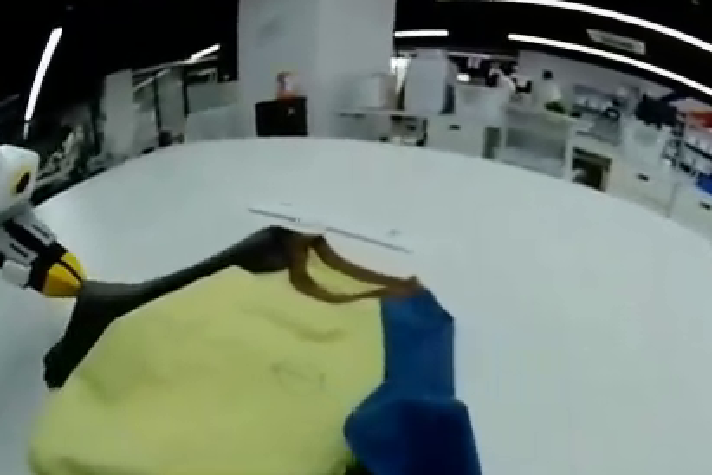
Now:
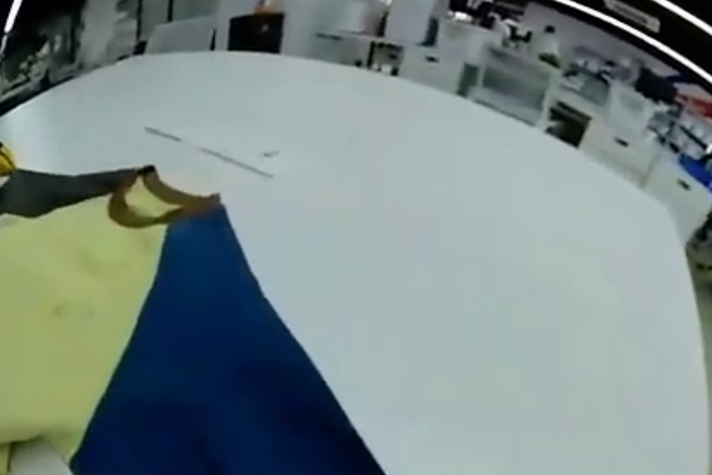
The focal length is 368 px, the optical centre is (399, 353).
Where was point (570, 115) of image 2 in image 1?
[590, 159]
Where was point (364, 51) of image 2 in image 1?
[386, 125]
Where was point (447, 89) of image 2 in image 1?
[475, 153]
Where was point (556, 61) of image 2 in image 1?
[562, 107]
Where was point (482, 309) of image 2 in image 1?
[611, 341]
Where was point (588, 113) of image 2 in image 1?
[606, 155]
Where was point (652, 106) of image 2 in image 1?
[660, 133]
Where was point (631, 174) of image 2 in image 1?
[656, 206]
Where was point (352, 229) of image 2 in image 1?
[499, 291]
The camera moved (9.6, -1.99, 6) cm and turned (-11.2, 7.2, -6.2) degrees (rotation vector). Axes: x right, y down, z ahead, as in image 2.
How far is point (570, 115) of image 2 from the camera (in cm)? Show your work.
Match in image 1: (590, 159)
Lens distortion: too large to triangulate
Depth by eye ~ 156.1 cm
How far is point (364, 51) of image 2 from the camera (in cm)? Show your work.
Match in image 1: (386, 125)
Lens distortion: too large to triangulate
Depth by eye ~ 202.0 cm
